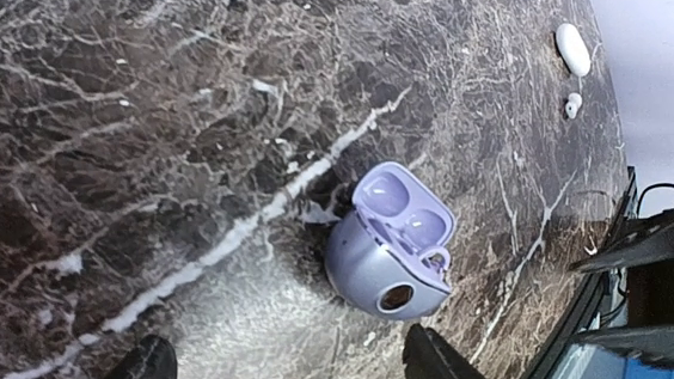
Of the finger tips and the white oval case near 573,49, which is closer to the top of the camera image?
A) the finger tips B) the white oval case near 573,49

B) the white oval case near 573,49

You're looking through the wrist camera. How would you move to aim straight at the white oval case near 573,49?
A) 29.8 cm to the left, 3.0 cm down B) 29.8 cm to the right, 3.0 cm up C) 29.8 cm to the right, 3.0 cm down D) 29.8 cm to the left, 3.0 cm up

B) 29.8 cm to the right, 3.0 cm up

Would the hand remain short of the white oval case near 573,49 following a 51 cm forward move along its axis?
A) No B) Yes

A) No

